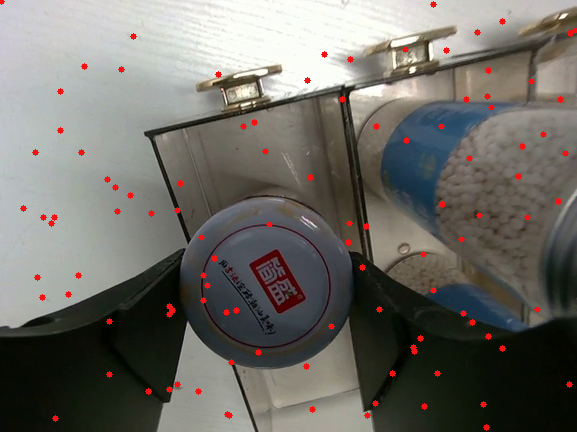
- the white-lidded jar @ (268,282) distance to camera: 121 mm
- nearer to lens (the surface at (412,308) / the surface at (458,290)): the surface at (412,308)
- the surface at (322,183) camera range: 213 mm
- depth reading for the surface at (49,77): 182 mm
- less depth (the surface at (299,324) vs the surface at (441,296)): the surface at (299,324)
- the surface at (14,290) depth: 218 mm
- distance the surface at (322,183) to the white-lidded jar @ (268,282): 106 mm
